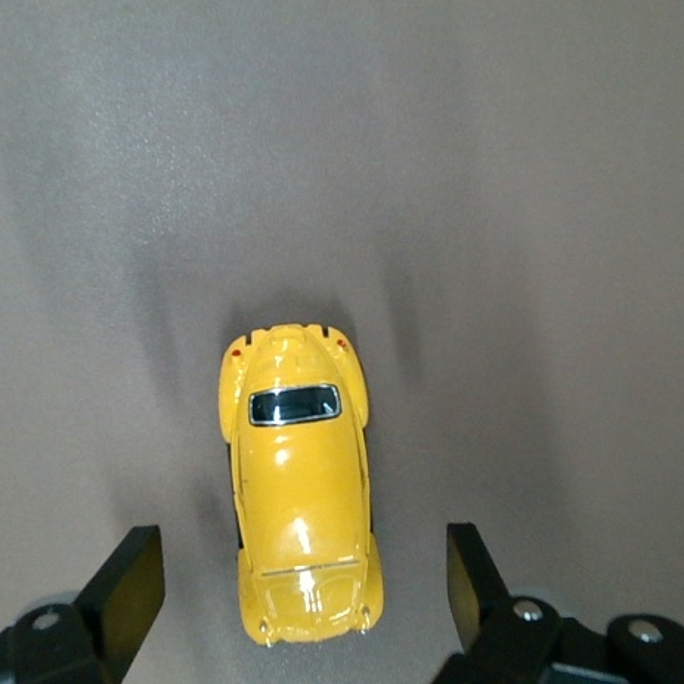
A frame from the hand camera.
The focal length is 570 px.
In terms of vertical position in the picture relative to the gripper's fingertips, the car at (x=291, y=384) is further up.
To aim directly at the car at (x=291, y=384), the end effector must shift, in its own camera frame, up.
